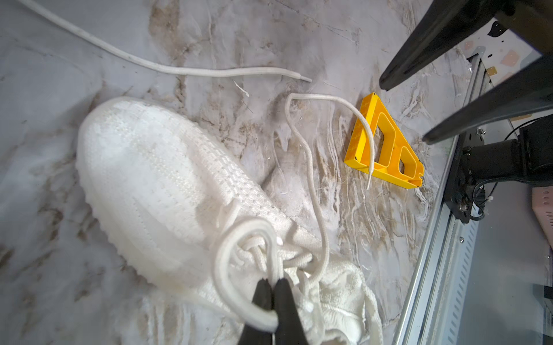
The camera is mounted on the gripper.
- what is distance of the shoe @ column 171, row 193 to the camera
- about 112 millimetres
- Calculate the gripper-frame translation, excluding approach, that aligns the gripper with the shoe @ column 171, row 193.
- left: 58 millimetres; up: 31 millimetres
